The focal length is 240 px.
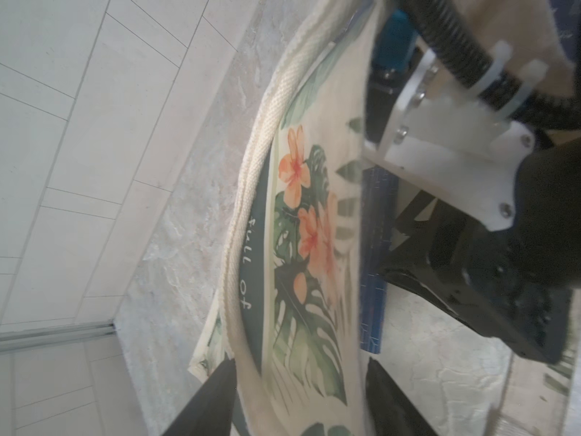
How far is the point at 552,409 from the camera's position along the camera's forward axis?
6.80 inches

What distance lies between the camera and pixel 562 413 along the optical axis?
0.557ft

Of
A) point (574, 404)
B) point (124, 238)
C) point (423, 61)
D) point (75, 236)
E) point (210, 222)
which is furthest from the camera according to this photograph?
point (124, 238)

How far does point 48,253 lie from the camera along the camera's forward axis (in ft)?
1.664

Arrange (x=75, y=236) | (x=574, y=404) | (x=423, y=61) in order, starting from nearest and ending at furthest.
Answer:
(x=423, y=61), (x=574, y=404), (x=75, y=236)

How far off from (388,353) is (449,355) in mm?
57

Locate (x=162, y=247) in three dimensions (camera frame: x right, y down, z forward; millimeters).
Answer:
(-284, 64, 556)

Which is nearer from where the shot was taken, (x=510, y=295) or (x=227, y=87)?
(x=510, y=295)

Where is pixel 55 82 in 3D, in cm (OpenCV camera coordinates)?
(-36.0, -19.5, 39.8)

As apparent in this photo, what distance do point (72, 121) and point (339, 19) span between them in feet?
1.693

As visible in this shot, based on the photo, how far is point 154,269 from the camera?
1.835 feet

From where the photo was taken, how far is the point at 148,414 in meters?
0.489

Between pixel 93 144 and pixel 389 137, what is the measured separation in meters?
0.548

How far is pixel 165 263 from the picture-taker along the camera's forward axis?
541 mm

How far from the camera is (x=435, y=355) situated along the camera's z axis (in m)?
0.223

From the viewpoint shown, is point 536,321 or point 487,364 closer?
point 536,321

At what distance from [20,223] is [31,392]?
298mm

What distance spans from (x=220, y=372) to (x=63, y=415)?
614 mm

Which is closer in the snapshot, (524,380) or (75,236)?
(524,380)

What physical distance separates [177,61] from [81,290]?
528mm

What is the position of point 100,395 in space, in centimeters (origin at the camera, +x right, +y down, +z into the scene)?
(-39.8, 34.9, 51.1)

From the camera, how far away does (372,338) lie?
0.254m

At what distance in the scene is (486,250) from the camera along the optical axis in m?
0.099
